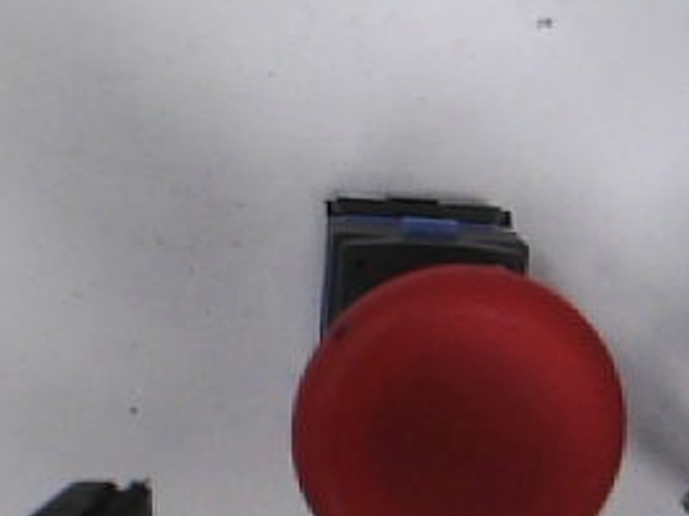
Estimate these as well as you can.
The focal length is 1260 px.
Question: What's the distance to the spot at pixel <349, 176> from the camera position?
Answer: 21.3 cm

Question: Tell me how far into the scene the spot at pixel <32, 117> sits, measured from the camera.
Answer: 21.0 cm

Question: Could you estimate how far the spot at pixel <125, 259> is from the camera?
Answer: 21.4 cm

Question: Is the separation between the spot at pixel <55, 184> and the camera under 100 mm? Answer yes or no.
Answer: No

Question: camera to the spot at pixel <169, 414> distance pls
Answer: 21.9 cm

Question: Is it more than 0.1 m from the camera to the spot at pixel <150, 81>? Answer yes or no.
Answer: Yes

